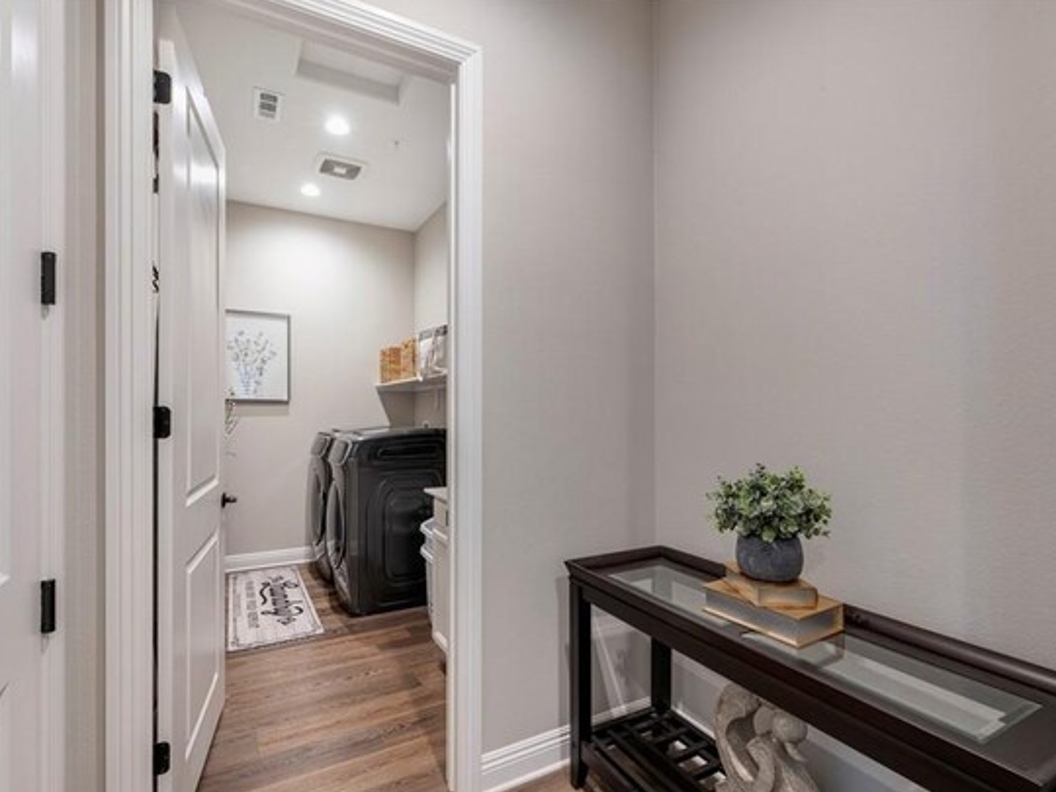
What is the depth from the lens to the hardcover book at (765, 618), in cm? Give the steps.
Edges: (703, 604), (844, 628)
Physical size across the view ≈ 32.9 cm
Size in the image = √((844 − 703)² + (628 − 604)²) = 143 px
Focal length ≈ 500 px
Distance = focal length × physical size / size in the image = 500 × 32.9 / 143 = 115.0 cm
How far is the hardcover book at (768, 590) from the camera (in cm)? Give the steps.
Edges: (723, 579), (818, 599)
Physical size across the view ≈ 22.8 cm
Size in the image = √((818 − 723)² + (599 − 579)²) = 97 px
Distance = focal length × physical size / size in the image = 500 × 22.8 / 97 = 117.5 cm
